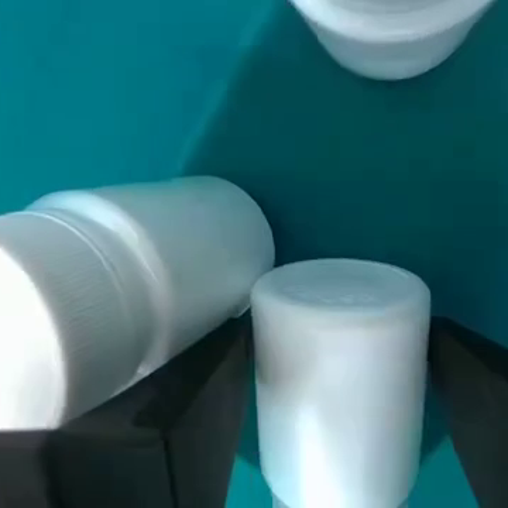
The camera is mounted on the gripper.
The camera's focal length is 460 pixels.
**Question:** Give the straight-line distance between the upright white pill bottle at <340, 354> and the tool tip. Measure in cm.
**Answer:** 2.3

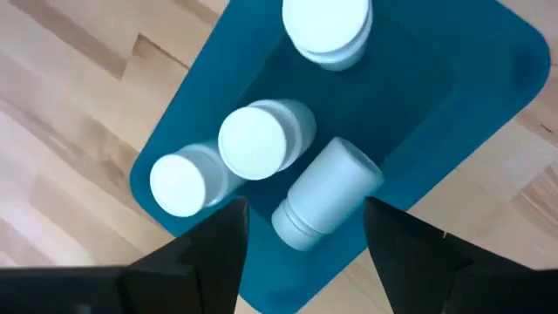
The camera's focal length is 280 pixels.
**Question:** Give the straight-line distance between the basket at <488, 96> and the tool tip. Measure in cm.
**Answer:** 14.9

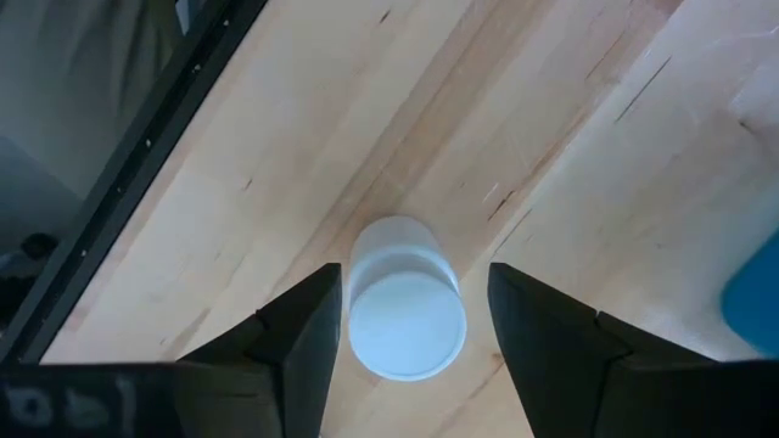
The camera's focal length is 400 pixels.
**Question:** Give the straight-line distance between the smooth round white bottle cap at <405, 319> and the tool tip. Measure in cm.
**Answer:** 1.1

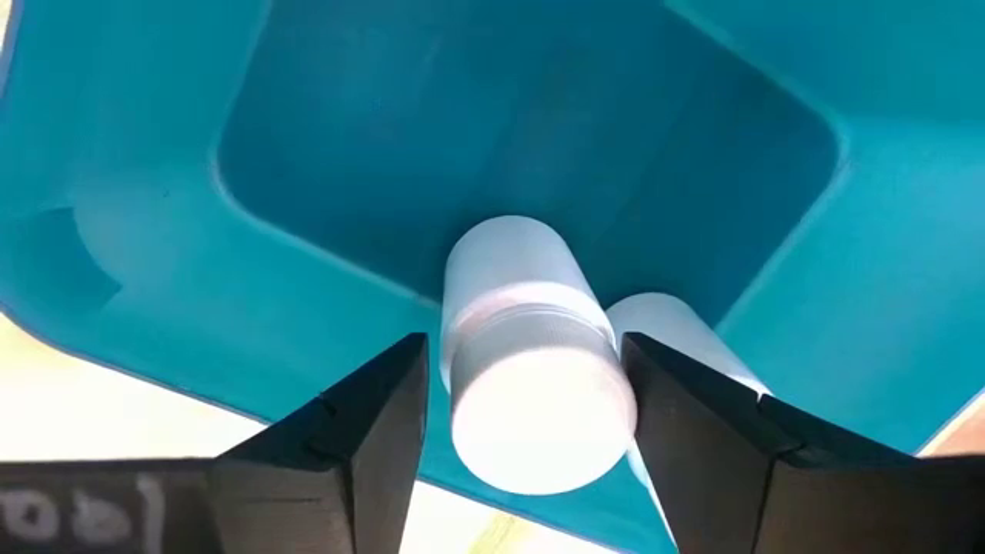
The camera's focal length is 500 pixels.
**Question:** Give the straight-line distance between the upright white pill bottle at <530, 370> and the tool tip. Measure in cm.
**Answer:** 2.4

